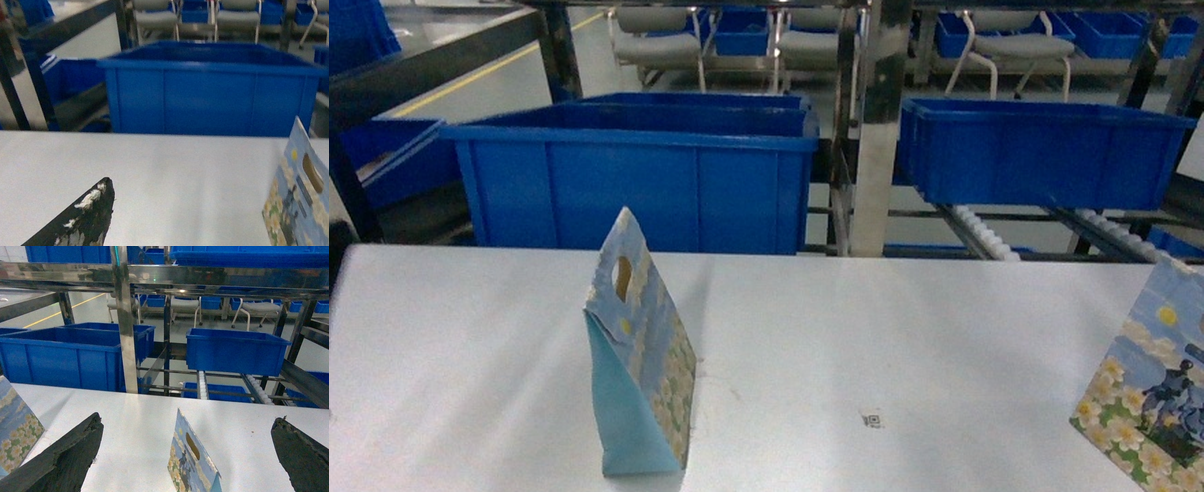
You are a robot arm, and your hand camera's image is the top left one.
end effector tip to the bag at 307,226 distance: 19.4 cm
